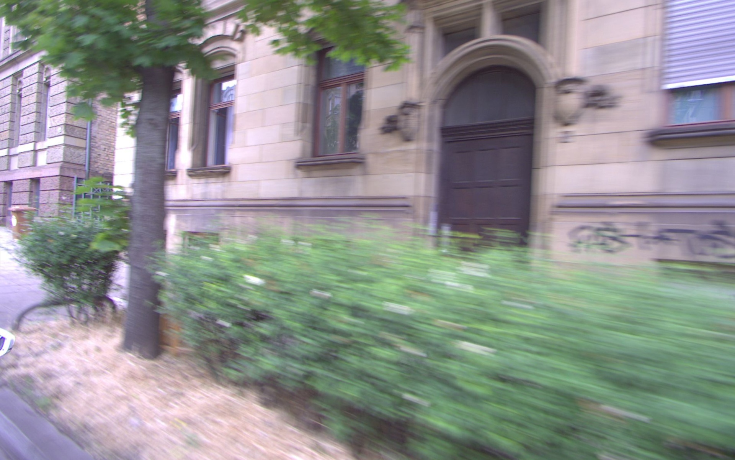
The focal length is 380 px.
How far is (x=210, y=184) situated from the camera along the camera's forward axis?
7.35 metres

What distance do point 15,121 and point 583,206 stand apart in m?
17.8

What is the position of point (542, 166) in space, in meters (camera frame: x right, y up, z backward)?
(2.01, 0.82, -4.38)

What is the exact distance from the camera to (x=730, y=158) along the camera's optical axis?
3465mm

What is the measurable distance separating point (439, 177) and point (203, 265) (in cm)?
357

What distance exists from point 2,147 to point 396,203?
16.0 m

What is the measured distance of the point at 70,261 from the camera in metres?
3.42

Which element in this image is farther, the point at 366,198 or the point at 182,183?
the point at 182,183

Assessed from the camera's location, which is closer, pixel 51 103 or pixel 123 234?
pixel 123 234

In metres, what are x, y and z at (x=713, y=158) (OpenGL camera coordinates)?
(3.22, 0.73, -3.53)

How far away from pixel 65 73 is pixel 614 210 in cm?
485

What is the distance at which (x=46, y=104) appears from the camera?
12.2 meters

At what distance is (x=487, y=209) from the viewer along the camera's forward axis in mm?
4972

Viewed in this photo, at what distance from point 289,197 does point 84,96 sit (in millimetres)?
3521

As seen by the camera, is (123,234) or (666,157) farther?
(666,157)

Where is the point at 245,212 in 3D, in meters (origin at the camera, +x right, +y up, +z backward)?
(-2.19, 0.47, -6.68)

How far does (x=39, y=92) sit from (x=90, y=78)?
12806 millimetres

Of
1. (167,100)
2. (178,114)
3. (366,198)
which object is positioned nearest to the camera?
(167,100)

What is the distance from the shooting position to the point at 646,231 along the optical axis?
3685 mm

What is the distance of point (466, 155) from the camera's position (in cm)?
513

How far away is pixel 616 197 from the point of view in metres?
3.91

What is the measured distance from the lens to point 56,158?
11084 millimetres

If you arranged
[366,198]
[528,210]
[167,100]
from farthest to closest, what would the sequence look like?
[366,198]
[528,210]
[167,100]
